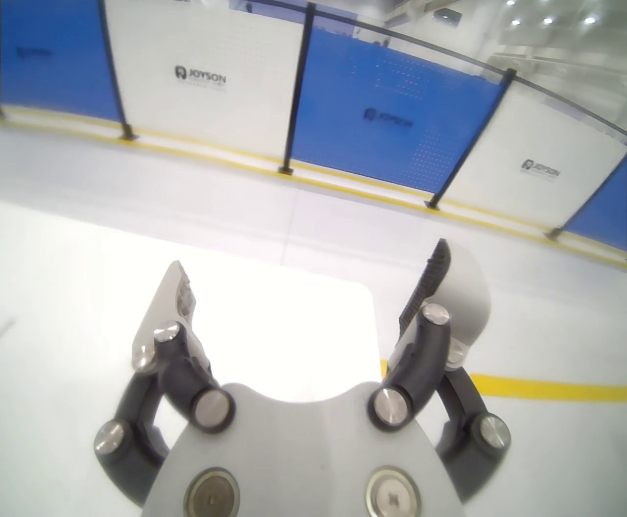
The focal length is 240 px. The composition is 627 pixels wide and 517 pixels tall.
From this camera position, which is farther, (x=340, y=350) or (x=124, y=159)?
(x=124, y=159)

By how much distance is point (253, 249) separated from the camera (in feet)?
4.540

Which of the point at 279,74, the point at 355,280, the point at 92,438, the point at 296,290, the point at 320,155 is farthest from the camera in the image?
the point at 320,155

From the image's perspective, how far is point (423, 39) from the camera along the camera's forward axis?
1549 millimetres

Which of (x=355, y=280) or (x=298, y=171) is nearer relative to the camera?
(x=355, y=280)

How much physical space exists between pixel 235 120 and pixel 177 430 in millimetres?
2164

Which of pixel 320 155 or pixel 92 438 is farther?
pixel 320 155

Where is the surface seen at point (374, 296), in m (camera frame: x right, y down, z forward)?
(0.362, 0.257, 1.300)

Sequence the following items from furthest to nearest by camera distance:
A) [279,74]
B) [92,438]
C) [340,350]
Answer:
[279,74]
[340,350]
[92,438]

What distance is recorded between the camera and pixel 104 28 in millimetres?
1540

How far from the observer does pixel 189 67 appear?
1694mm

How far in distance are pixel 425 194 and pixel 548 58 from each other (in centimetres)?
132.7

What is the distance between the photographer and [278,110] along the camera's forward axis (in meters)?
1.848

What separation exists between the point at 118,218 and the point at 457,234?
2435 millimetres

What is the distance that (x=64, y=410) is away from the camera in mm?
257

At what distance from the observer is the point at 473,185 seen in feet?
6.990

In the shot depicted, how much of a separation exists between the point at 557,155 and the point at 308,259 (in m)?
2.359

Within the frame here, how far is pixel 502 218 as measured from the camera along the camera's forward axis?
232.7 centimetres

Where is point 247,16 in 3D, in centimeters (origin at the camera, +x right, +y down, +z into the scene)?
(-40.7, -156.4, 147.0)

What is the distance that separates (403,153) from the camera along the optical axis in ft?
6.519

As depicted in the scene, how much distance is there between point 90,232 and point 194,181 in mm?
1437

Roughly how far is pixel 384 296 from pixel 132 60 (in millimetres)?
2511

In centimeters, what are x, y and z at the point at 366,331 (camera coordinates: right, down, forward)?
(10.4, 14.7, 42.6)
